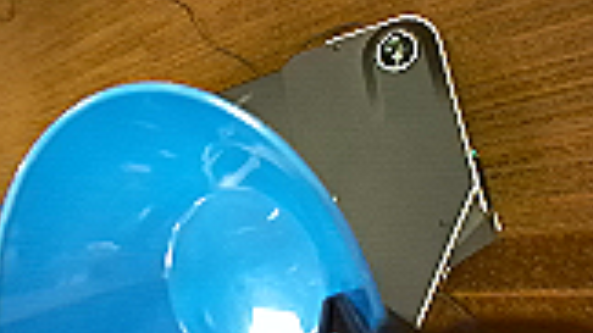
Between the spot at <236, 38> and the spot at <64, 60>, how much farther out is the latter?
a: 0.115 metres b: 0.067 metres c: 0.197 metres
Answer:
c
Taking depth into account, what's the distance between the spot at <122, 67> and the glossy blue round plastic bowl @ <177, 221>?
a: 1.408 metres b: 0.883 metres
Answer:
b
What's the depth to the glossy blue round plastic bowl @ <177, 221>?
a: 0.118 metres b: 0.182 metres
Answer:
b
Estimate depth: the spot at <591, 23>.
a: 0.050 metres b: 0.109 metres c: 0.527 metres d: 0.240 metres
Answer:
c
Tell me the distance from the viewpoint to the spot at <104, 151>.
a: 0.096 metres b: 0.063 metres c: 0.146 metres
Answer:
c
